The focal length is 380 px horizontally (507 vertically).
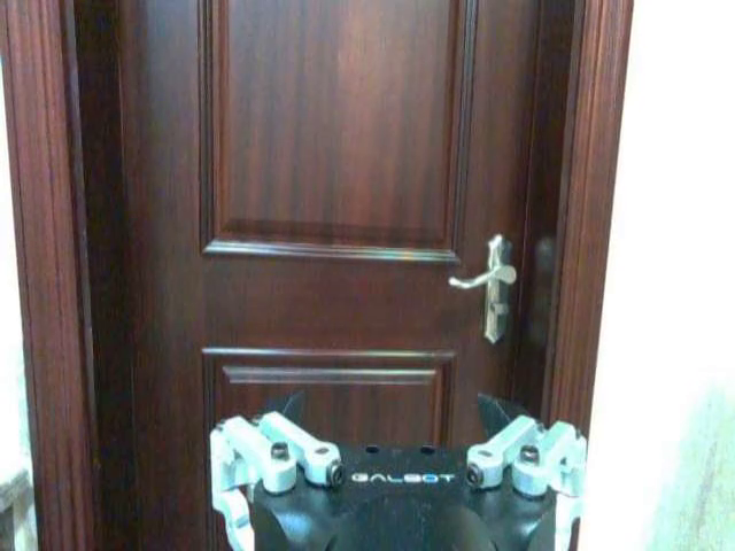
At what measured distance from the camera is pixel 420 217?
641mm

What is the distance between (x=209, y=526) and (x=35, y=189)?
48.1cm

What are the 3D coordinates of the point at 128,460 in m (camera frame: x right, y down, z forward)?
(-0.404, 0.222, 0.608)

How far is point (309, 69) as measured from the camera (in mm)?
594

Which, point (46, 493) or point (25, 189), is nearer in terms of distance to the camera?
point (25, 189)

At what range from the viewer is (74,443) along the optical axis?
515 millimetres

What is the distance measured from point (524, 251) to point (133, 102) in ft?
2.143

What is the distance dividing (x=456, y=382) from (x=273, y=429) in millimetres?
577

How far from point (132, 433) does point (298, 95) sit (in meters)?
0.499

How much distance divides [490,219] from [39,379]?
0.696 m

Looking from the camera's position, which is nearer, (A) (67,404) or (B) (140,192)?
(A) (67,404)

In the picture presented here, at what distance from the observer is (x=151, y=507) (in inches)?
25.47

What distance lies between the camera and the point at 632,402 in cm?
61.5

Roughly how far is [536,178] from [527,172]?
0.029 meters

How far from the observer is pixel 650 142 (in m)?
0.568

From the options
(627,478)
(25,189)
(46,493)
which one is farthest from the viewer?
(627,478)

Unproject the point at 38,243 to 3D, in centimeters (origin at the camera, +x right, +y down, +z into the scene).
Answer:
(-43.3, -3.6, 47.8)

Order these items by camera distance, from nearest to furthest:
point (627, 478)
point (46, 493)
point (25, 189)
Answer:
1. point (25, 189)
2. point (46, 493)
3. point (627, 478)

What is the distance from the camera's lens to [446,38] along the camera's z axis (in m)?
0.611

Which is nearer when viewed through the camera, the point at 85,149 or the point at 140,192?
the point at 85,149

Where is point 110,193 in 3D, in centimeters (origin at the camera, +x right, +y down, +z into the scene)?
(-38.5, -9.6, 54.2)

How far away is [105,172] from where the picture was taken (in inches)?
20.75

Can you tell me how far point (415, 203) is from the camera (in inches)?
25.09
